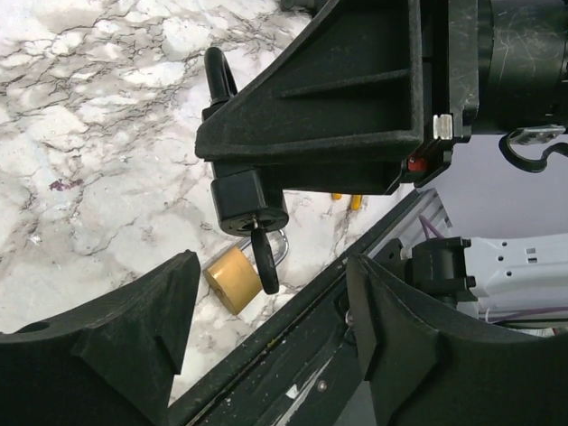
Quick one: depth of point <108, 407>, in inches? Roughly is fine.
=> Depth: 3 in.
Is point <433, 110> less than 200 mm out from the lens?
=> Yep
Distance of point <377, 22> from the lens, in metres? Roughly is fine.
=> Somewhere near 0.13 m.
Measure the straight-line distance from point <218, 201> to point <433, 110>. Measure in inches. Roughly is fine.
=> Roughly 3 in in a straight line.
